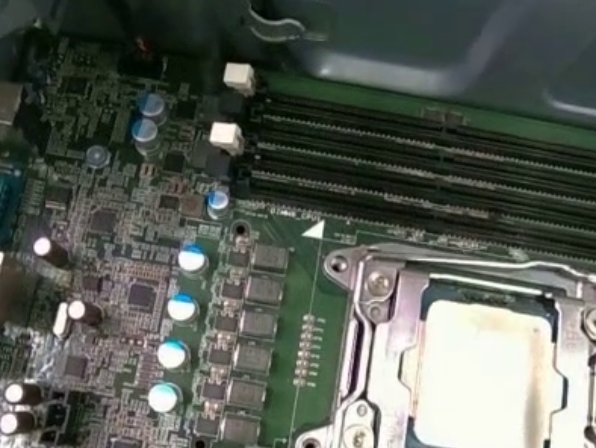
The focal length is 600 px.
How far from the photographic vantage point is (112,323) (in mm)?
180

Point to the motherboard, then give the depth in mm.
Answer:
(108, 286), 183 mm

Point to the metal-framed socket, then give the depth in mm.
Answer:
[369, 344], 180 mm

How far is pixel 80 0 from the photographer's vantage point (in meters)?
0.18

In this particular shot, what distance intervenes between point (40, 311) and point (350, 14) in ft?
0.42

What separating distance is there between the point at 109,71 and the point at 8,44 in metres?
0.03

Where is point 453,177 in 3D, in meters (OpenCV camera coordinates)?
(0.051, -0.015, 0.200)

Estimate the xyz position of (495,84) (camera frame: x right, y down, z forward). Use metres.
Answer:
(0.064, -0.045, 0.199)

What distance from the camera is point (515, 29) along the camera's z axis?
174mm

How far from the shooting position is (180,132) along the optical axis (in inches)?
7.84

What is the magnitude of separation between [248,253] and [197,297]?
0.02 m

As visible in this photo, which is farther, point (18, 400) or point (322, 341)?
point (322, 341)

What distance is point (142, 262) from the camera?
186 millimetres

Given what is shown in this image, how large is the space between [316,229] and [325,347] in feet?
0.12

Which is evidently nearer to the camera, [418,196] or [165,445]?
[165,445]

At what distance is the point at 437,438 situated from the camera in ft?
0.56

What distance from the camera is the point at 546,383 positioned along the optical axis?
0.18m

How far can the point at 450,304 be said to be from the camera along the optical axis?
7.14 inches
